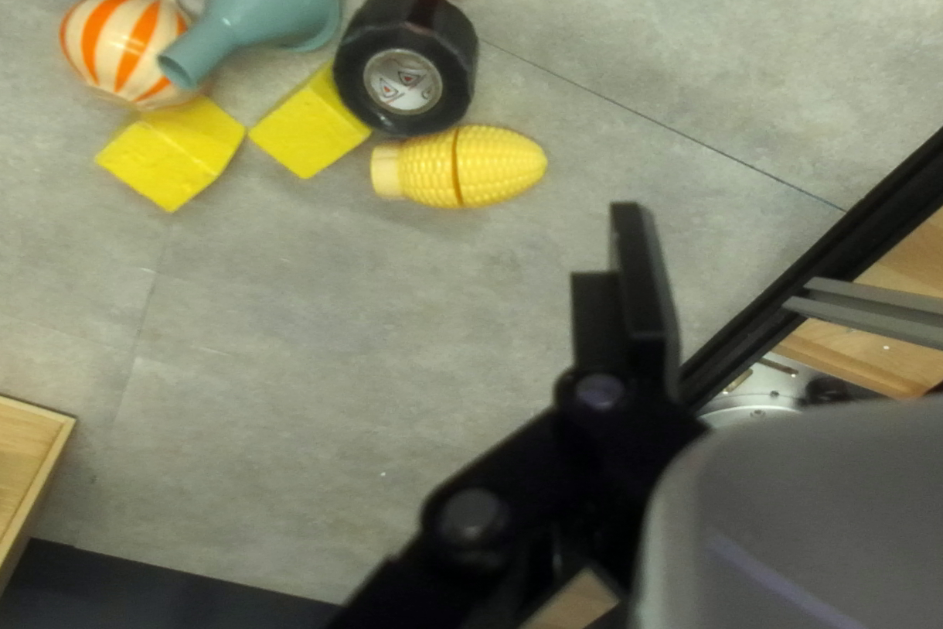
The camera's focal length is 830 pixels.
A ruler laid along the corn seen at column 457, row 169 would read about 3.1 inches.
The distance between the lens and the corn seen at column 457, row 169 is 14.3 inches.
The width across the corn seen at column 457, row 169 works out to 1.4 inches.
